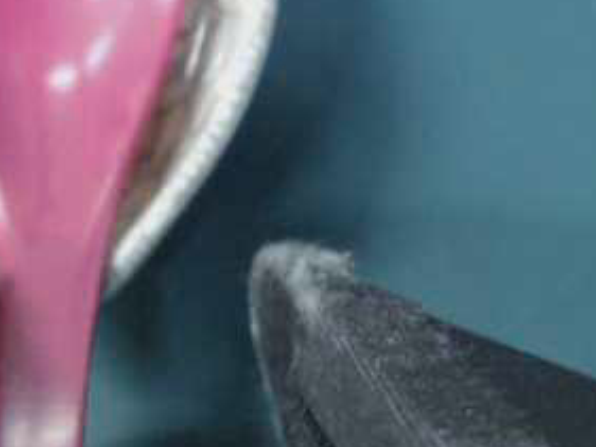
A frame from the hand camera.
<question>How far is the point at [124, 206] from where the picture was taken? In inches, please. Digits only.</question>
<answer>7.2</answer>
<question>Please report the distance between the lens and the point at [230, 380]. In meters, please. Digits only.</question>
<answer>0.193</answer>
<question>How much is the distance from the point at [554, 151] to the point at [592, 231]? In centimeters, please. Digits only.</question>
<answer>1.4</answer>
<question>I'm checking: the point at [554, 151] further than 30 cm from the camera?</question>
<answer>no</answer>
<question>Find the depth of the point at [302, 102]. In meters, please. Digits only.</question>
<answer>0.215</answer>
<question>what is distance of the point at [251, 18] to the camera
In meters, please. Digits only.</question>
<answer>0.191</answer>
